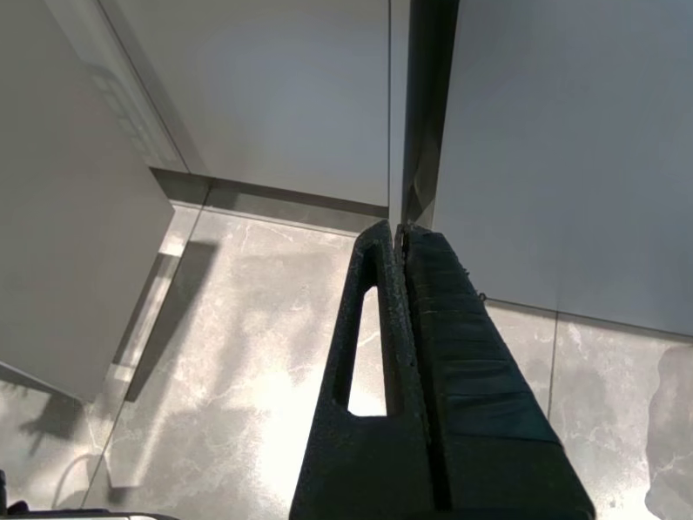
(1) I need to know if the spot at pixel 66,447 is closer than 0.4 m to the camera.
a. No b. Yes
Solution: a
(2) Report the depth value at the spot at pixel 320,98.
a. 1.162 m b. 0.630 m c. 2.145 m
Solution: b
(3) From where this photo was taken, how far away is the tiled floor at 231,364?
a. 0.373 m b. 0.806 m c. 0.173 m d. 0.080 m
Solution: b
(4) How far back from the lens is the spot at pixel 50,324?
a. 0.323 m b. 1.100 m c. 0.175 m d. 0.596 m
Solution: d
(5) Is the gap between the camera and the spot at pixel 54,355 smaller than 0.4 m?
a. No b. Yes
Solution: a
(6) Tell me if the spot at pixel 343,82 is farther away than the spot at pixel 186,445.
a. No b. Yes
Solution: a
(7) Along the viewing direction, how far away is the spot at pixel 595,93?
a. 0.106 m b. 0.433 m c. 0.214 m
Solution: b
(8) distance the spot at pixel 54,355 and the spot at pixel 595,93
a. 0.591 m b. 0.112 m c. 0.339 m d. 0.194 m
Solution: a
